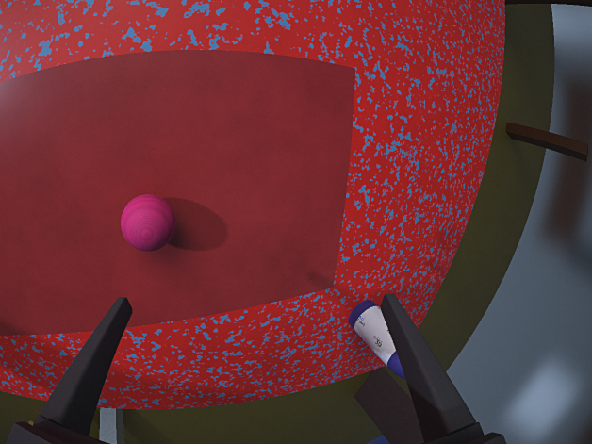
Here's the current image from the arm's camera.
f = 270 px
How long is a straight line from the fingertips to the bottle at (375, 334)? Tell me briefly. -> 24.1 cm in a straight line.
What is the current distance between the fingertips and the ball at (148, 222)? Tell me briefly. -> Approximately 9.3 cm.
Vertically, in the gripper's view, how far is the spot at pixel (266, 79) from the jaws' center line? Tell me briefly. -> Target offset 8.7 cm up.
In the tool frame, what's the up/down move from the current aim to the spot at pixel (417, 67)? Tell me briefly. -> Target offset 11.8 cm up.
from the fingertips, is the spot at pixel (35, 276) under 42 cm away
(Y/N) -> Y.
